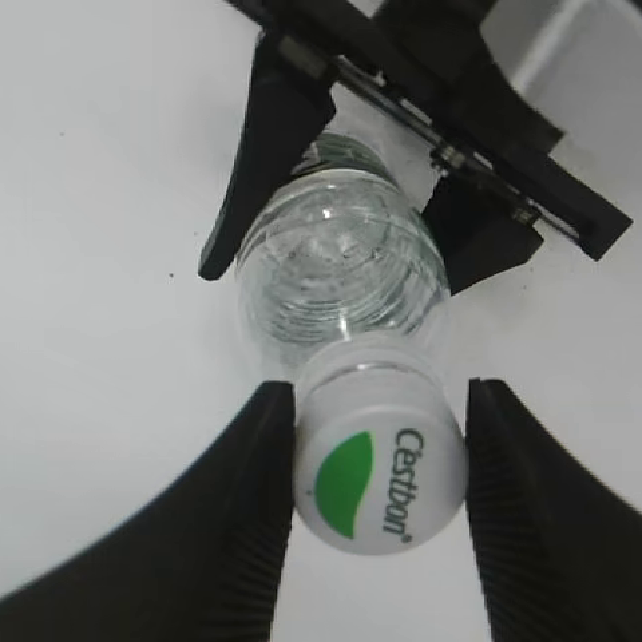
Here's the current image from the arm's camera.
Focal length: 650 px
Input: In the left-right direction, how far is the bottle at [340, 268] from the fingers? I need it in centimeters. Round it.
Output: Left: 1 cm
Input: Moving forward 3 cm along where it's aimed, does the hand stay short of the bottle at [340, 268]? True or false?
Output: True
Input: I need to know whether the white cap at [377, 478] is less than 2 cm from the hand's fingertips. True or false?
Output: True
